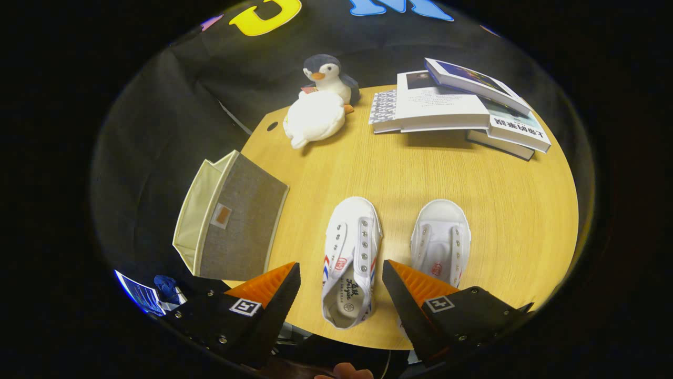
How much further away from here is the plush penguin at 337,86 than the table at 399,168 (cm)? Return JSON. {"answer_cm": 5.8}
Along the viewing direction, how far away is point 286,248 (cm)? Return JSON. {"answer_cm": 31.7}
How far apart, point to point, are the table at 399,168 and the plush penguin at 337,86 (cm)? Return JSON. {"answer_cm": 30.4}
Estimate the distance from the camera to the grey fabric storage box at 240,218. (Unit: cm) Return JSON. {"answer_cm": 26.2}
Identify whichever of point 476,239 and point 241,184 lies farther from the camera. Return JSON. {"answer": "point 241,184"}
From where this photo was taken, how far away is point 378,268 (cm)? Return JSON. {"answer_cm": 23.8}
